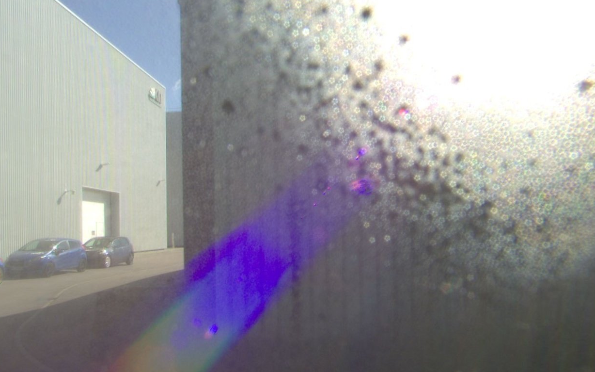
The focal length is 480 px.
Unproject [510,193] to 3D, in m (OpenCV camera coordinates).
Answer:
(2.22, 0.09, 5.05)

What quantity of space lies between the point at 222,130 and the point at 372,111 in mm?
1655

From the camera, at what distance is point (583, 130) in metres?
5.03

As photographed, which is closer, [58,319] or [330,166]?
[330,166]

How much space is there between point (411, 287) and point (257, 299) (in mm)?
1650

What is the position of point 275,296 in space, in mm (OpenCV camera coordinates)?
(-225, 1089, 4820)

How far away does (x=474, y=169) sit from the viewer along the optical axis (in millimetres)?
5076

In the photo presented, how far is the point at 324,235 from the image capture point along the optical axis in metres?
5.14

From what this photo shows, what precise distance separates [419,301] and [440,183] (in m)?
1.46

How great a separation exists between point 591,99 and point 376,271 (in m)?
2.74

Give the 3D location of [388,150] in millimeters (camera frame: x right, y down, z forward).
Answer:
(964, -357, 5152)

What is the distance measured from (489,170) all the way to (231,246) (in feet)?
9.41

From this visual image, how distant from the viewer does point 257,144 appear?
17.2 feet

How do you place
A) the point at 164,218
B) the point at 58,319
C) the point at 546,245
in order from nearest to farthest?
the point at 546,245, the point at 58,319, the point at 164,218

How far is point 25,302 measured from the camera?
1150cm

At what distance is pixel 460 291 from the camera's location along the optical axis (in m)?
4.97

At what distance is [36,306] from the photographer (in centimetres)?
1088

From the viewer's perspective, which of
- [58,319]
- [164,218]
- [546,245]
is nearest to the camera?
[546,245]

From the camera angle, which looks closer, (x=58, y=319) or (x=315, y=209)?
(x=315, y=209)

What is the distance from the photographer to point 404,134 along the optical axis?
16.9 feet

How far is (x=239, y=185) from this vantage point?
208 inches

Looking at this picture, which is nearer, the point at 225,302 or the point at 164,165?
the point at 225,302

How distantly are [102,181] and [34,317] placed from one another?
2418 centimetres
